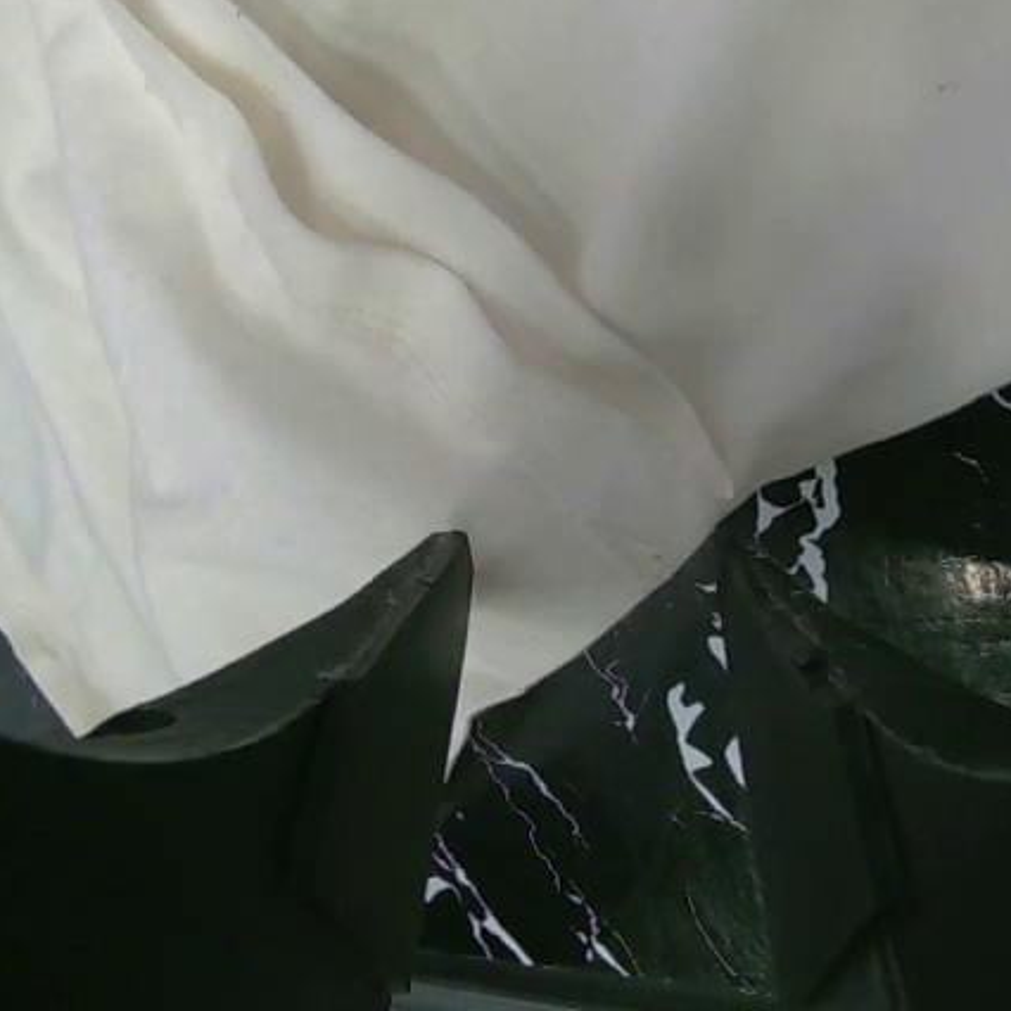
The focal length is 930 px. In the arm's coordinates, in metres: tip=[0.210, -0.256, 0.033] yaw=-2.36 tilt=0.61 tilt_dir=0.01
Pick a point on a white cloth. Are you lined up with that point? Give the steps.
White cloth: pixel (582, 202)
Going straight down, the gripper lands at: (610, 551)
Offset right in the picture: about -0.012 m
Offset up in the picture: about 0.054 m
Picture right, in the arm's axes = (cos(yaw), sin(yaw)) = (cos(-2.36), sin(-2.36)) = (-0.710, -0.704)
Picture up, in the arm's axes = (-sin(yaw), cos(yaw)) = (0.704, -0.710)
Move = offset right * picture right + offset up * picture up = -0.012 * (-0.710, -0.704) + 0.054 * (0.704, -0.710) = (0.047, -0.030) m
Goal = tip + move = (0.210, -0.256) + (0.047, -0.030) = (0.257, -0.286) m
Distance to move = sqrt(0.047^2 + (-0.030)^2) = 0.056 m
Lined up (within 0.02 m)? 0.056 >= 0.02, so no
